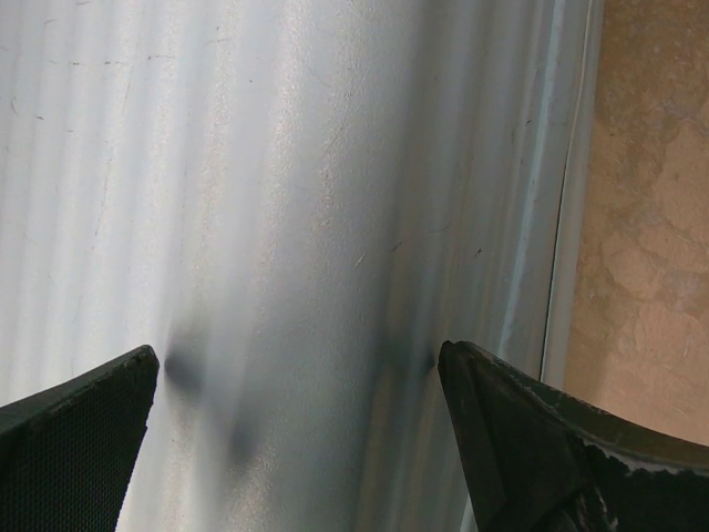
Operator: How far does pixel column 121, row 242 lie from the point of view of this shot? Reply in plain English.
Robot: Close to 16.6cm.
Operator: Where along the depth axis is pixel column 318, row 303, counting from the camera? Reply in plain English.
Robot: Roughly 12.5cm.
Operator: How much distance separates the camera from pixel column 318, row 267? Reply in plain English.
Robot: Somewhere near 12.5cm.
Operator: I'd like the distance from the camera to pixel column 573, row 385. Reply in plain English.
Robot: It's 31.1cm away.
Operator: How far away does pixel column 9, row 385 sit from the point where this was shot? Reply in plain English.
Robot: About 21.5cm from the camera.
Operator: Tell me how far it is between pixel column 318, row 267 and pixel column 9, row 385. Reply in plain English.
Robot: About 18.7cm.
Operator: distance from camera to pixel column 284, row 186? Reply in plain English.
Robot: 12.6cm or so.
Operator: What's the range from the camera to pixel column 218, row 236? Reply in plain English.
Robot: Close to 13.6cm.
